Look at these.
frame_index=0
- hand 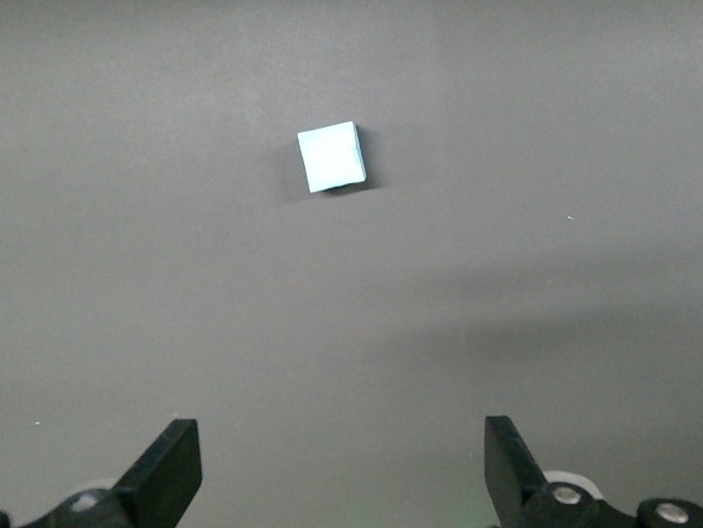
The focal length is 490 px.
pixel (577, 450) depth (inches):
24.2
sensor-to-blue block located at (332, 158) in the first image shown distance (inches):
20.2
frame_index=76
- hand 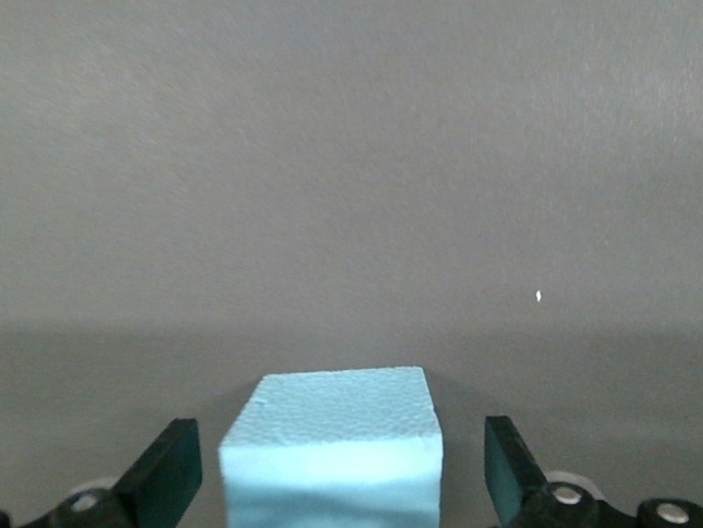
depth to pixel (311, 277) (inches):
7.0
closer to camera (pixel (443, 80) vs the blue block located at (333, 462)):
blue block located at (333, 462)
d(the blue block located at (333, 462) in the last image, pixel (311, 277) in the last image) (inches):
2.8
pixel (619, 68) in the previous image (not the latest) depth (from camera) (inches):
20.3
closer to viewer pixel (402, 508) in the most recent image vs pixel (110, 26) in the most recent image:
pixel (402, 508) in the most recent image
